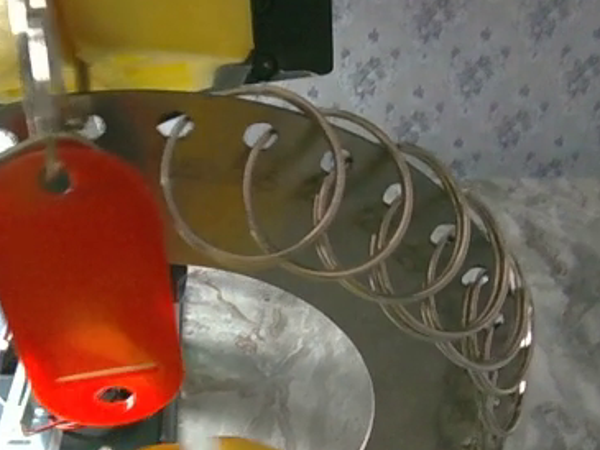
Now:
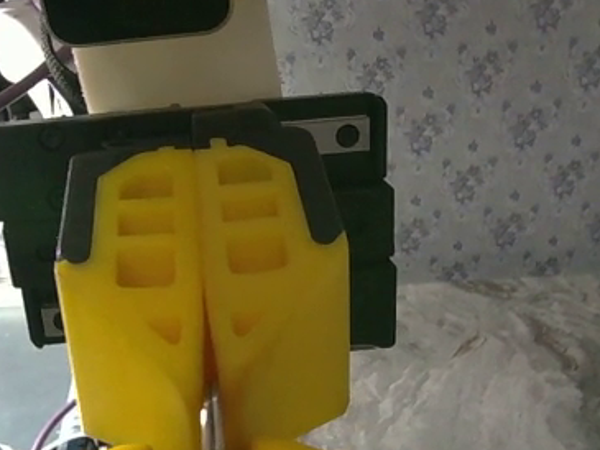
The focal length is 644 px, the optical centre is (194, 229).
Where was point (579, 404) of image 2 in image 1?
[563, 310]
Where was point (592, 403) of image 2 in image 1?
[577, 308]
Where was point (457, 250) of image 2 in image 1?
[457, 147]
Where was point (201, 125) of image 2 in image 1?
moved
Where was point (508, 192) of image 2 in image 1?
[518, 88]
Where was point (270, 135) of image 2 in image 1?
moved
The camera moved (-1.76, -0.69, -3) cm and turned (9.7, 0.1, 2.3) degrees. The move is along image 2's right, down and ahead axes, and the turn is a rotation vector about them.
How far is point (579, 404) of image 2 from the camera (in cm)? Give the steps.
In image 1: (563, 310)
Lens distortion: small
With the camera's turn undone = (563, 310) rotated by (-9.7, -0.1, -2.3) degrees = (580, 408)
Parallax in y = 408 - 404 = 4 px, too small to triangulate
Estimated depth ≈ 55.6 cm
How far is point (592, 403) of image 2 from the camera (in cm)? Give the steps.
In image 1: (577, 308)
Lens distortion: small
With the camera's turn undone = (577, 308) rotated by (-9.7, -0.1, -2.3) degrees = (594, 406)
Parallax in y = 406 - 403 = 3 px, too small to triangulate
Estimated depth ≈ 55.7 cm
